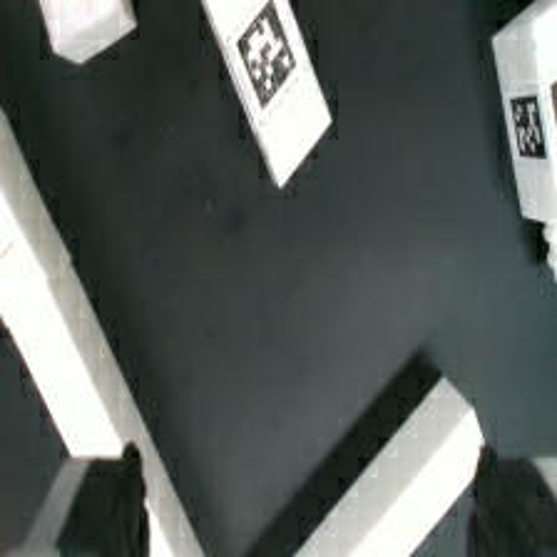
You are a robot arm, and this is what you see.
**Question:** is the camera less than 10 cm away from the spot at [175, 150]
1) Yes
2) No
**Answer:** 2

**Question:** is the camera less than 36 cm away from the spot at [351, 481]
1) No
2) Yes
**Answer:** 2

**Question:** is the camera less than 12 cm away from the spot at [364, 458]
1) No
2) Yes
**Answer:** 1

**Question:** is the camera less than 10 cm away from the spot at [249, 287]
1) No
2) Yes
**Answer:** 1

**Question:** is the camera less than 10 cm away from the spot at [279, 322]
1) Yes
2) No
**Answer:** 2

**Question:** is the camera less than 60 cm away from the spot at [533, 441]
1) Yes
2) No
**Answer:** 1

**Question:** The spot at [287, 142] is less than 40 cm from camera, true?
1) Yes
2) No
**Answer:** 1

